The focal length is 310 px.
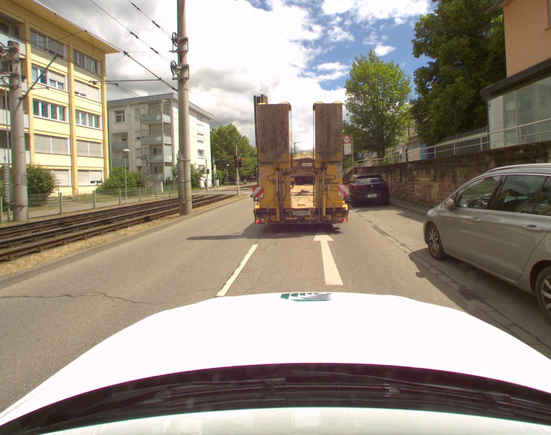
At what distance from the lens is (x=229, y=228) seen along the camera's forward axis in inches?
375

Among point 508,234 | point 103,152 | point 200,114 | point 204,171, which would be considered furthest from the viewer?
point 200,114

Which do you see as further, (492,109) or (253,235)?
(492,109)

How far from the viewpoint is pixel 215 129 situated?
66390 mm

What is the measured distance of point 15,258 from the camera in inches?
300

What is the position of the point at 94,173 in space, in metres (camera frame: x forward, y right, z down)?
(30.30, -16.73, -4.23)

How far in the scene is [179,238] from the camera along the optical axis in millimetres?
8346

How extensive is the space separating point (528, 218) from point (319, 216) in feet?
17.6

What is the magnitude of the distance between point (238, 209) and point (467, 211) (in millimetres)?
11728

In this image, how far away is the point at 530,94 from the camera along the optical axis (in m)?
9.54

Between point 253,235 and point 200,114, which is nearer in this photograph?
point 253,235

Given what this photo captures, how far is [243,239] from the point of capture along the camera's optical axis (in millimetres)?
7790

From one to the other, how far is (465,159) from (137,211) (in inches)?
640

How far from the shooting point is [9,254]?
303 inches

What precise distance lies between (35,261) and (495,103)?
15.2 metres

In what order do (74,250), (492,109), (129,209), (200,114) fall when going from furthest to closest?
(200,114), (129,209), (492,109), (74,250)

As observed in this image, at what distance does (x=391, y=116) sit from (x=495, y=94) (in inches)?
542

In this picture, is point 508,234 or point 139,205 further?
point 139,205

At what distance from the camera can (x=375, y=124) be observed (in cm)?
2195

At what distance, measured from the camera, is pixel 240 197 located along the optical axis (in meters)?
23.7

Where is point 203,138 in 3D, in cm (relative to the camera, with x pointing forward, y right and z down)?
(5317, -1226, -1349)

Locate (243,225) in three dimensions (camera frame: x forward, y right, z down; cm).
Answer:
(1009, -98, 21)

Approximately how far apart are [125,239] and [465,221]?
24.3ft
